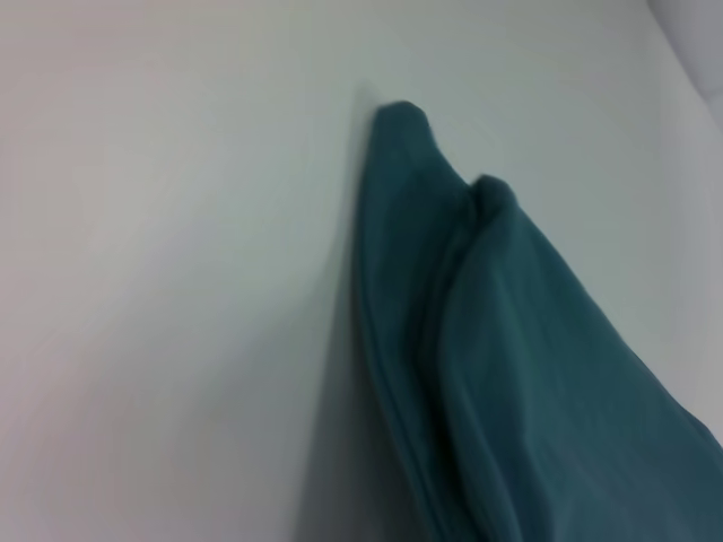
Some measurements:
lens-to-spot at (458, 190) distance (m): 0.315
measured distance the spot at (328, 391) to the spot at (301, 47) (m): 0.131
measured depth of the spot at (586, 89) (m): 0.528
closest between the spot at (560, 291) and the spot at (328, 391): spot at (328, 391)
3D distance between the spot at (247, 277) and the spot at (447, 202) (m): 0.132
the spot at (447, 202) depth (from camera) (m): 0.304
